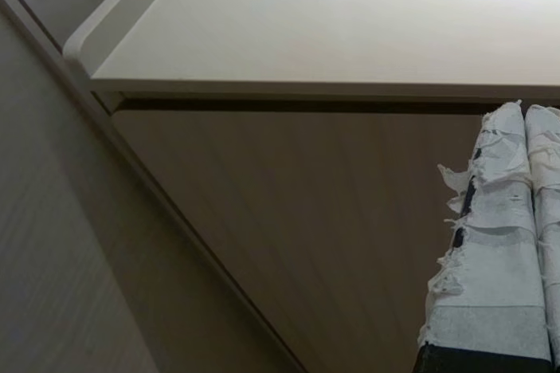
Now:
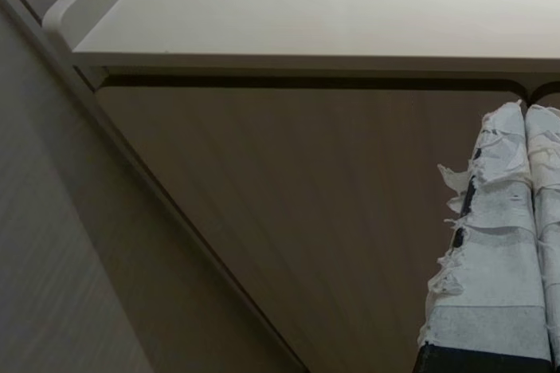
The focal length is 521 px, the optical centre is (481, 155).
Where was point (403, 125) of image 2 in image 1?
[406, 146]
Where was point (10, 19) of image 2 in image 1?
[31, 46]
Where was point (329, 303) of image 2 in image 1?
[333, 312]
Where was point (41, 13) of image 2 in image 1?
[61, 42]
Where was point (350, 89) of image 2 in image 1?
[355, 113]
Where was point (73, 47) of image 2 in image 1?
[91, 74]
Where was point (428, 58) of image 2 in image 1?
[430, 85]
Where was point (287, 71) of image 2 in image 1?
[296, 96]
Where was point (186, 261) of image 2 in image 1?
[193, 273]
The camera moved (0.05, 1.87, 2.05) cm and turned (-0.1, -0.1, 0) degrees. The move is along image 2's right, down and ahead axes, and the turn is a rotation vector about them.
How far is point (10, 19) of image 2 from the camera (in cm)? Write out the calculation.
Same point in image 1: (31, 46)
Lens distortion: too large to triangulate
Estimated depth ≈ 44.9 cm
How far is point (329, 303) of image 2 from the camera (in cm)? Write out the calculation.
Same point in image 1: (333, 312)
Lens distortion: small
Without the rotation = (333, 312) rotated by (0.1, 0.1, 0) degrees = (334, 311)
Shift in y = 311 - 303 = 8 px, too small to triangulate
Estimated depth ≈ 79.5 cm
